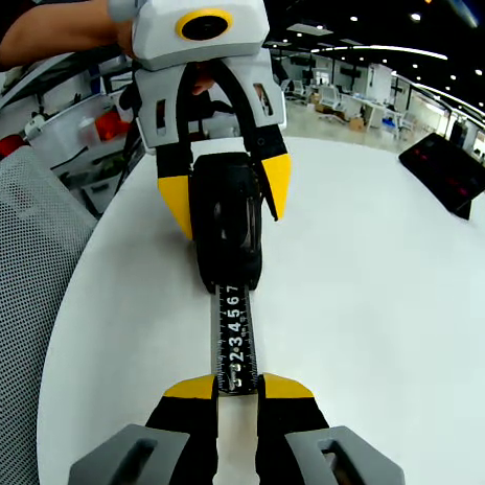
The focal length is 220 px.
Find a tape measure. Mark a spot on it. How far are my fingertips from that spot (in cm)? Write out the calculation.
Where the fingertips would meet: at (245, 366), depth ≈ 12.5 cm
Tape measure: at (237, 361), depth ≈ 12.1 cm
Ahead = object depth - fingertip depth = 12.1 - 12.5 = -0.4 cm
Right of the fingertips ≈ -0.5 cm
Down from the fingertips ≈ -0.6 cm
Total distance = √(ahead² + right² + down²) = √((-0.4)² + (-0.5)² + (-0.6)²) = 0.9 cm
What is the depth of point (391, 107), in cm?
273.3
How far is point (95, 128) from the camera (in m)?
0.767
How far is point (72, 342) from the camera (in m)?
0.138
